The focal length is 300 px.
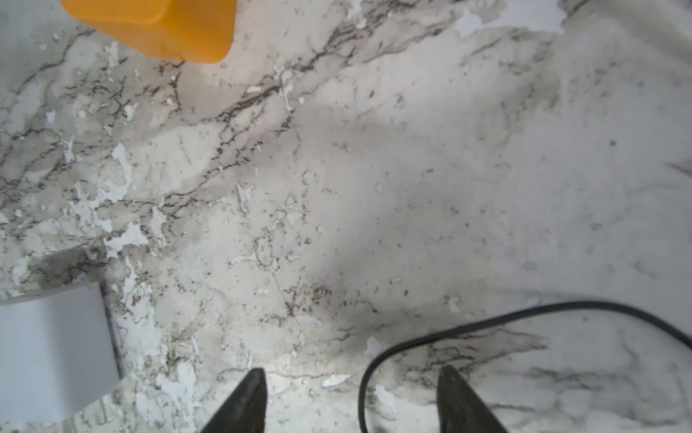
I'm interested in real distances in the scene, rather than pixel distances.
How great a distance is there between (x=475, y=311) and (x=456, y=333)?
0.010 metres

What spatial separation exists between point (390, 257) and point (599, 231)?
0.221 feet

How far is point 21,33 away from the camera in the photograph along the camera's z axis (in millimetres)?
146

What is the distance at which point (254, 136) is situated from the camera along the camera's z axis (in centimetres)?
12.1

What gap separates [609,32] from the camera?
91mm

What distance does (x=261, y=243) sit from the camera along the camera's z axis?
0.405 feet

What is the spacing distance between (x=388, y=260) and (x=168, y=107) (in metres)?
0.113

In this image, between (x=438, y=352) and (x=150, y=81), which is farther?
(x=150, y=81)

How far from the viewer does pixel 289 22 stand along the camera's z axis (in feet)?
0.374

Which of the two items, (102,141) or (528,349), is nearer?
(528,349)

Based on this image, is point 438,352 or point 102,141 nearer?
point 438,352

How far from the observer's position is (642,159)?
0.301 ft

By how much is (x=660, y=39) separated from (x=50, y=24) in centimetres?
24.4

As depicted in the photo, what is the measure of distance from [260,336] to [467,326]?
84 millimetres

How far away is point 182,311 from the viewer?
0.135 m

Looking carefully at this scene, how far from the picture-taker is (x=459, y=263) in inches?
4.17

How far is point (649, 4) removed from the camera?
0.088 m

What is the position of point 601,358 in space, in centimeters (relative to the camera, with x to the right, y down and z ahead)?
(8.4, 4.4, 9.8)

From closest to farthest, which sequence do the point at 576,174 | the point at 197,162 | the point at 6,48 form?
the point at 576,174 → the point at 197,162 → the point at 6,48

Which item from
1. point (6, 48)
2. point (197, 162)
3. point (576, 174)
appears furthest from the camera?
point (6, 48)

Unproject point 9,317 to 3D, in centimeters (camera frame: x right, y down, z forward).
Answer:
(-14.0, 3.9, 12.1)

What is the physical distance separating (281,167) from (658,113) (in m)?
0.124

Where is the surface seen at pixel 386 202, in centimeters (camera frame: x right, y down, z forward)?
(1.5, -0.5, 11.0)
